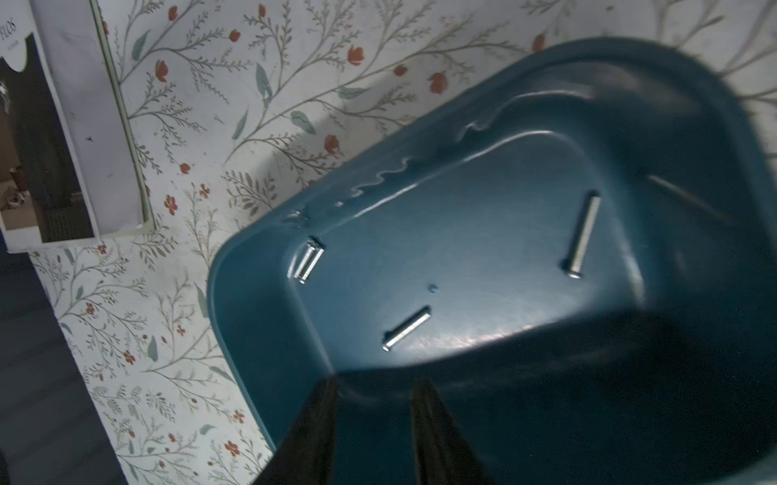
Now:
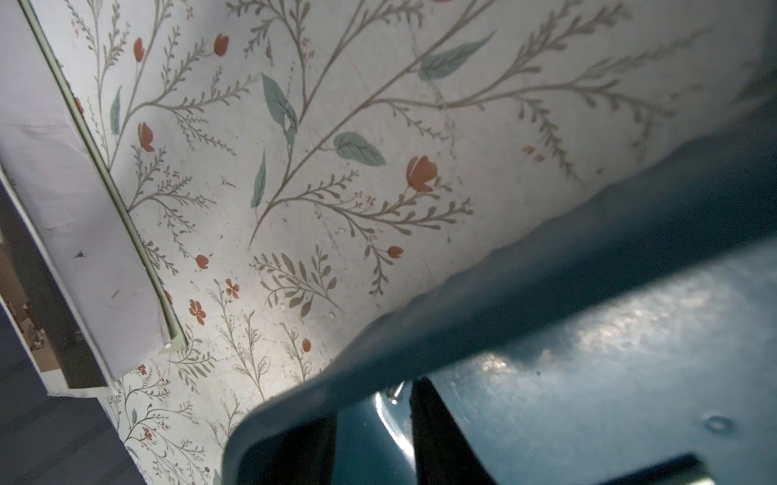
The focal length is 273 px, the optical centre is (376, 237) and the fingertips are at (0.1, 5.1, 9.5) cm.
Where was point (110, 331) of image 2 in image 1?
[103, 199]
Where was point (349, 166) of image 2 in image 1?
[297, 130]
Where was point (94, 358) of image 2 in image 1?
[87, 214]
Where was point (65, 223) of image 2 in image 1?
[83, 112]
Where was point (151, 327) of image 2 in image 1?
[132, 207]
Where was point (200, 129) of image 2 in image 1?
[207, 79]
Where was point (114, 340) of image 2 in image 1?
[105, 207]
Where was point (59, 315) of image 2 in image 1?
[56, 178]
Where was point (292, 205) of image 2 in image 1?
[259, 144]
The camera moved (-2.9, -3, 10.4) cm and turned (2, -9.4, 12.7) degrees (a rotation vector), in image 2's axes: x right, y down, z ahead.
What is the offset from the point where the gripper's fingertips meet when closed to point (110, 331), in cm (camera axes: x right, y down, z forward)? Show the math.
Match in image 1: (103, 199)
Lens distortion: small
With the camera's turn undone = (103, 199) rotated by (-2, 9.4, -12.7) degrees = (180, 261)
Shift in x = 180 - 110 = 70 px
Pixels from centre = 180 - 376 = -196 px
Depth = (focal length * move right - pixels from centre * move ahead) / shift = (273 * (-2.9) - (-196) * 10.4) / 70 = (-791.7 - (-2038.4)) / 70 = 1246.7 / 70 = 17.8 cm
Right of the camera ~ -17.4 cm
Down from the camera ~ 5.8 cm
From the fingertips = (right, down, depth) - fingertips = (-17.4, 5.8, 17.8) - (0.1, 5.1, 9.5) = (-17.5, 0.7, 8.3) cm
Would closing now pinch that exact spot? no
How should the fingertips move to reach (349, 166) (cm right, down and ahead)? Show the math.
Match in image 1: (297, 130)
Lens distortion: small
With the camera's turn undone = (297, 130) rotated by (-2, 9.4, -12.7) degrees = (325, 159)
Shift in x = 325 - 349 = -24 px
Pixels from centre = 325 - 376 = -51 px
Depth = (focal length * move right - pixels from centre * move ahead) / shift = (273 * (-2.9) - (-51) * 10.4) / (-24) = (-791.7 - (-530.4)) / (-24) = -261.3 / (-24) = 10.9 cm
Right of the camera ~ -1.1 cm
Down from the camera ~ -2.6 cm
From the fingertips = (right, down, depth) - fingertips = (-1.1, -2.6, 10.9) - (0.1, 5.1, 9.5) = (-1.2, -7.7, 1.4) cm
Would closing now pinch that exact spot? no
